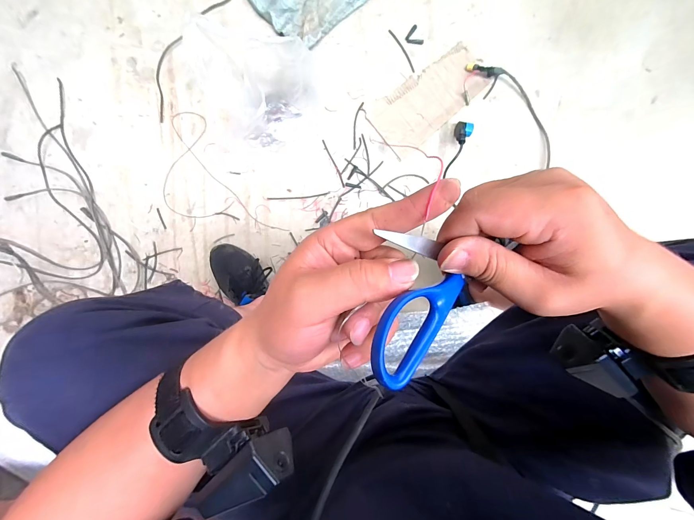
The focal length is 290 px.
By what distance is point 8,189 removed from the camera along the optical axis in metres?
0.671

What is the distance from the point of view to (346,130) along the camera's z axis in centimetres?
70.3

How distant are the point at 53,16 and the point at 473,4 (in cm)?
96.9

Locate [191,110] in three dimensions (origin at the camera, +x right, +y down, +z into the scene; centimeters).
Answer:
(-36.2, -34.8, 67.9)

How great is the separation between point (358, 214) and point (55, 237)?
0.866 meters

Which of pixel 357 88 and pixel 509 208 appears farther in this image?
pixel 357 88

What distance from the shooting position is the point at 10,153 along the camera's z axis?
66.1cm

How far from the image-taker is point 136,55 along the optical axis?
0.670 metres

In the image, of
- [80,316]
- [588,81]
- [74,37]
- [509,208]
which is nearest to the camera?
[509,208]

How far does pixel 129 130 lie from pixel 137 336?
64.9 centimetres

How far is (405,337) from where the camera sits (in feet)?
1.694

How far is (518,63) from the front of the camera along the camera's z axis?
745mm

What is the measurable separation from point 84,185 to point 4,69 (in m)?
0.295

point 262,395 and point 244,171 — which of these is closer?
point 262,395

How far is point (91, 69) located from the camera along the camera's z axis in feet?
2.162

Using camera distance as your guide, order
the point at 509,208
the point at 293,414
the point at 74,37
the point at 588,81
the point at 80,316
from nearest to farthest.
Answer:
the point at 509,208
the point at 80,316
the point at 293,414
the point at 74,37
the point at 588,81

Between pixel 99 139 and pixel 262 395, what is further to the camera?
pixel 99 139

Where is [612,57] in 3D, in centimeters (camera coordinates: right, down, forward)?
(69.4, -52.9, 76.2)

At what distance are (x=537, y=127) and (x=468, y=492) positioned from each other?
0.822 metres

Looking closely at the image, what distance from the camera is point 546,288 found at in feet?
0.472

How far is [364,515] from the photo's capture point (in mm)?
229

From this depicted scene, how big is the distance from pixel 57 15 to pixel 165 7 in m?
0.231

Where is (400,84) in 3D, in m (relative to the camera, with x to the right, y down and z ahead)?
(0.130, -0.427, 0.707)
